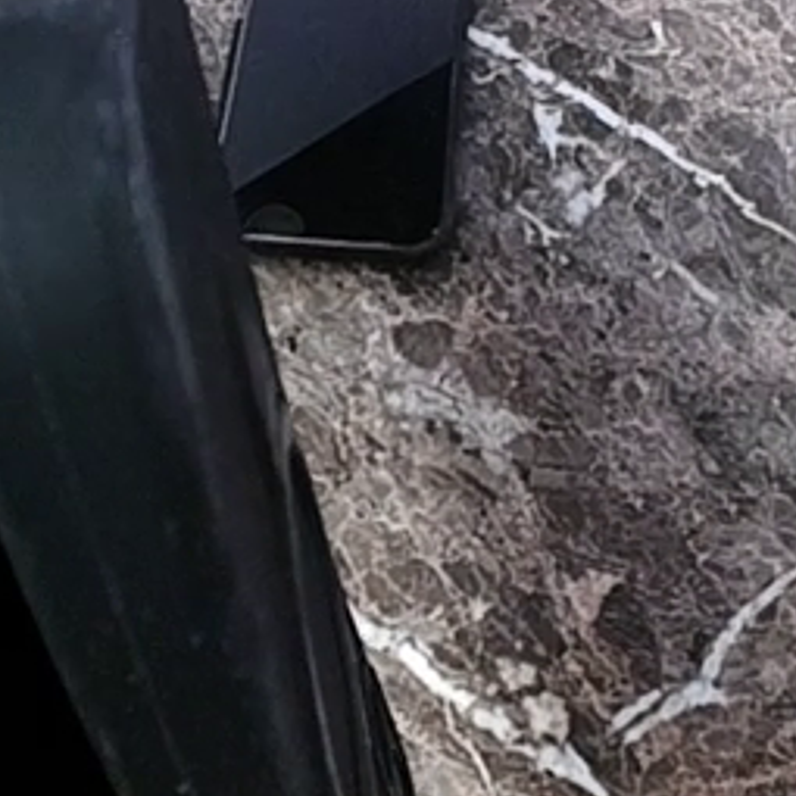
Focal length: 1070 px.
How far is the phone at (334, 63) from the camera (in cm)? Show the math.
Physical span: about 7.3 cm
Endpoints: (235, 54), (462, 76)
Span in pixels = sqrt((462 - 235)^2 + (76 - 54)^2) = 228 px
Depth = focal length * physical span / span in pixels = 1070 * 7.3 / 228 = 34.3 cm
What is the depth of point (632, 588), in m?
0.271
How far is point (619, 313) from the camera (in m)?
0.299
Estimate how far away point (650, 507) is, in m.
0.278
